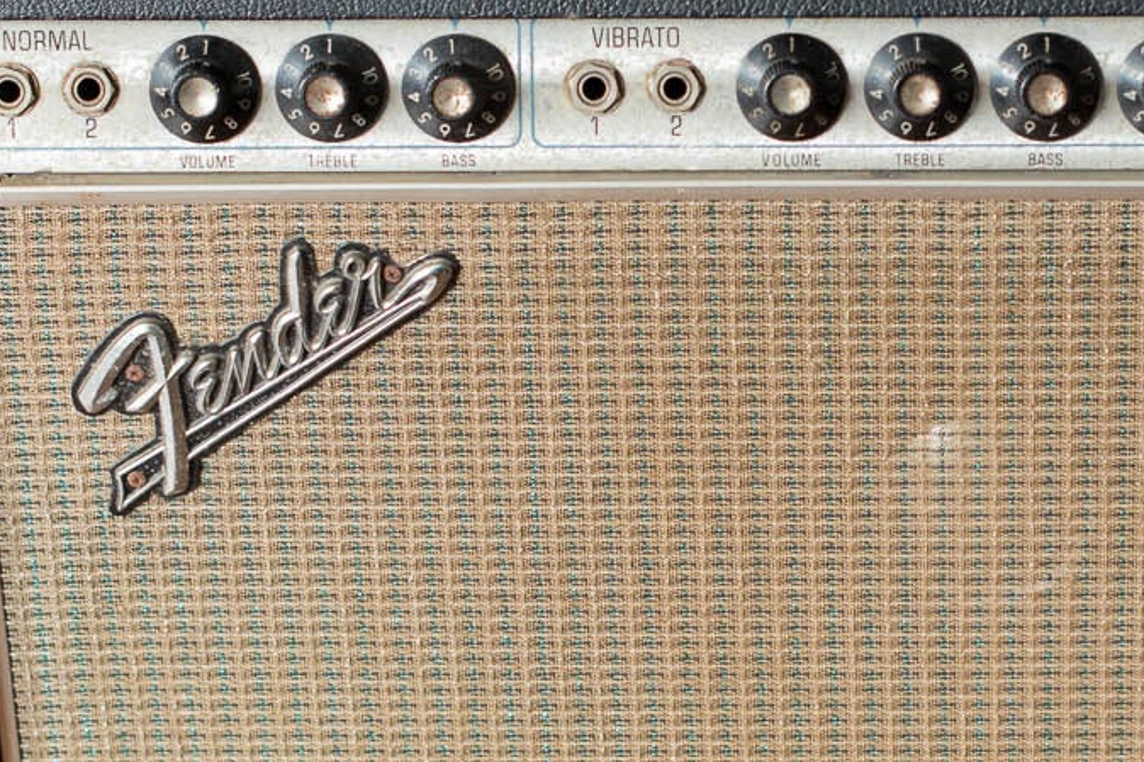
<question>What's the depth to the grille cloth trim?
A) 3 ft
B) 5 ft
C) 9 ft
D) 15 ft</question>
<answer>B) 5 ft</answer>
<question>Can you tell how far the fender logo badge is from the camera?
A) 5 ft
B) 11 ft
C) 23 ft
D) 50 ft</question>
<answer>A) 5 ft</answer>
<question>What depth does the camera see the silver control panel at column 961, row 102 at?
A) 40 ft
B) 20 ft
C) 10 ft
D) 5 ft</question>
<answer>D) 5 ft</answer>
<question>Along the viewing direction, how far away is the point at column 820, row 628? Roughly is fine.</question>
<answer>5 ft</answer>
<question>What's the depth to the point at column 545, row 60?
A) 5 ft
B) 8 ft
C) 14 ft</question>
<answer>A) 5 ft</answer>
